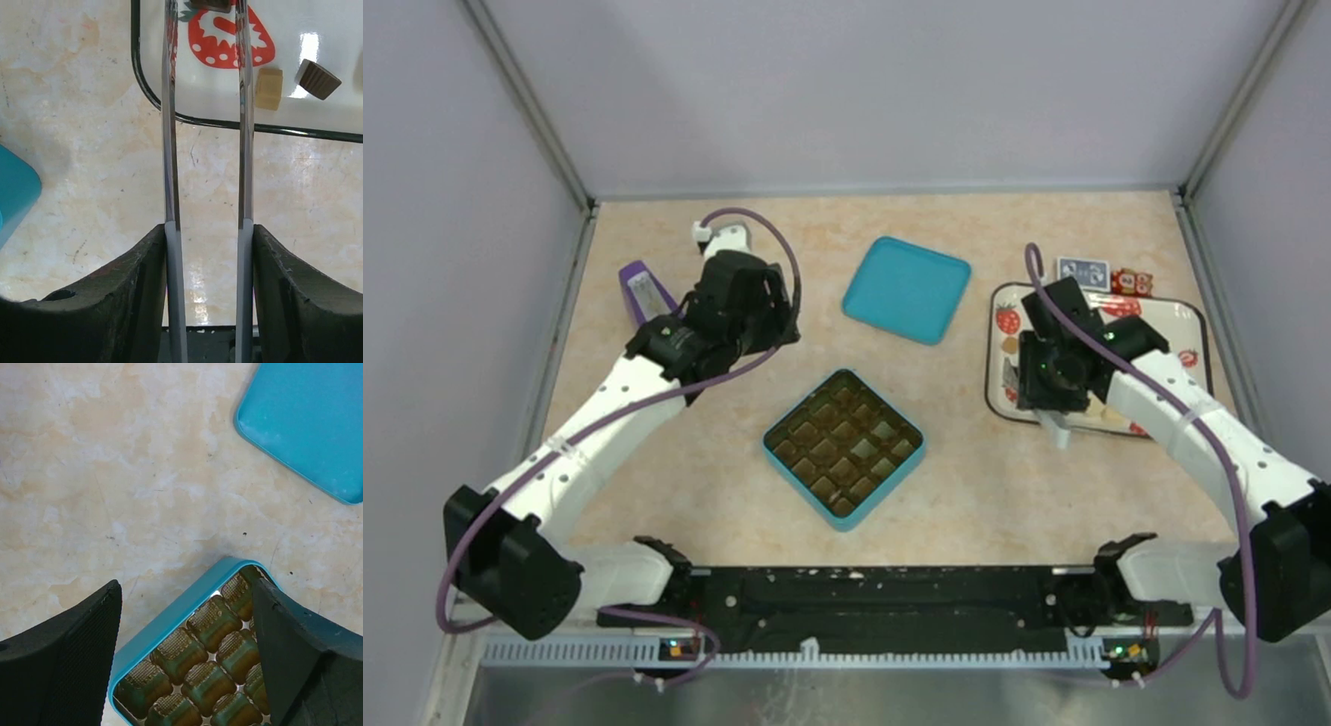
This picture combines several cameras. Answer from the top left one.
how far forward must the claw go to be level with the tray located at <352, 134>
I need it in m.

0.094 m

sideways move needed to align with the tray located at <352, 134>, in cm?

right: 9.8 cm

